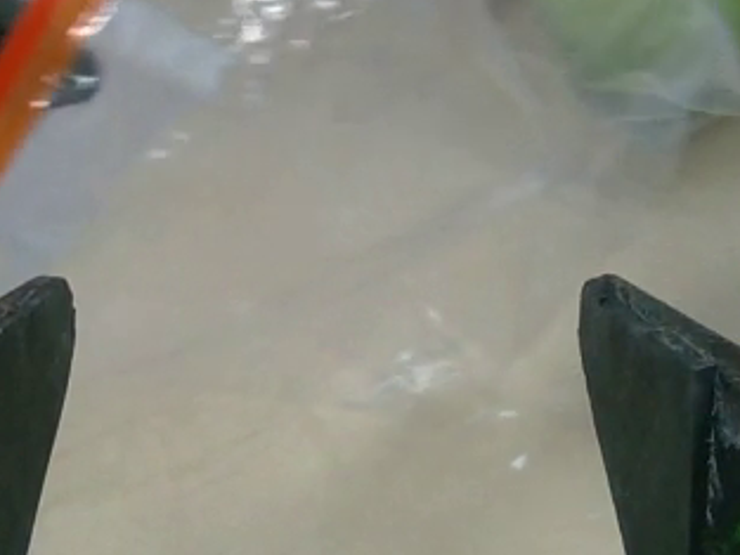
**Figure out whether point x=648, y=466 or point x=604, y=225 is nearer the camera.**
Point x=648, y=466

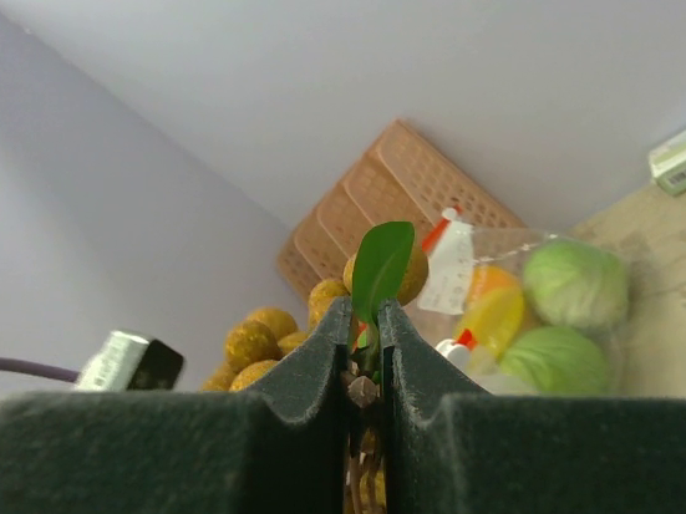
**Figure out whether point x=569, y=310 or point x=623, y=253 is nearer the camera.**
Point x=569, y=310

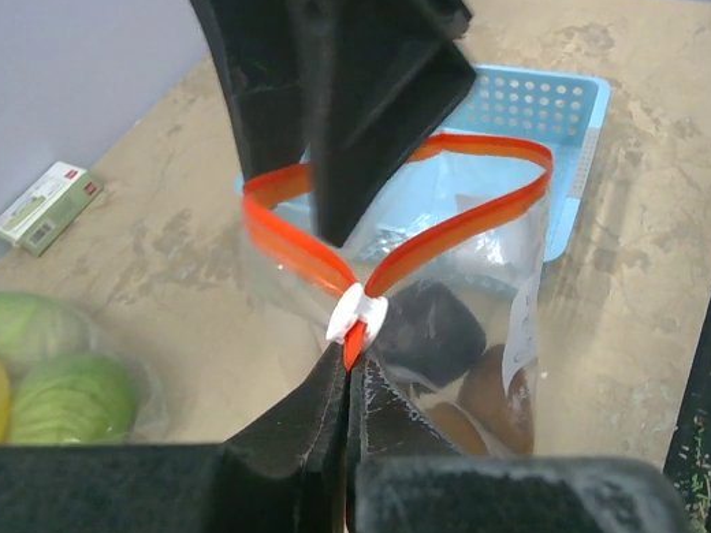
**Figure out whether point x=167, y=137 or point x=245, y=118 is nearer the camera.**
Point x=245, y=118

